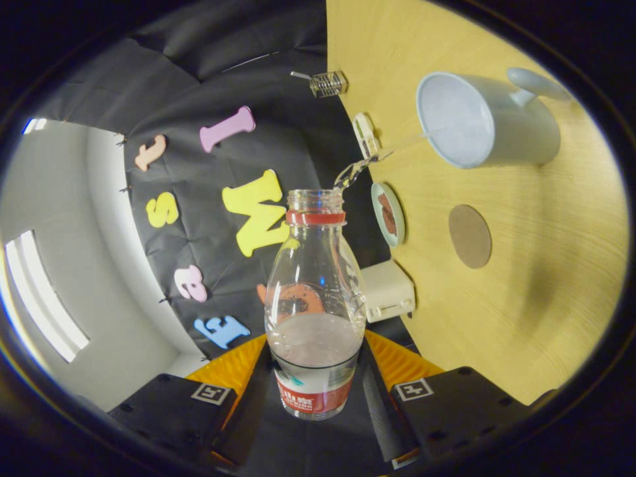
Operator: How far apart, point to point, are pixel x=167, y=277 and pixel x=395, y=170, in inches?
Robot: 52.8 in
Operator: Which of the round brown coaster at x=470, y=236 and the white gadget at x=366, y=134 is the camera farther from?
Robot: the white gadget
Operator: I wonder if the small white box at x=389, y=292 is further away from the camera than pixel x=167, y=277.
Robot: no
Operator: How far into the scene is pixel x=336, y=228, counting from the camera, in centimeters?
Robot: 10.5 cm
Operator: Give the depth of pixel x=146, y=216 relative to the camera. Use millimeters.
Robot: 992 mm
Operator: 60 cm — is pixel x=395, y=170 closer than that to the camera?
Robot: yes
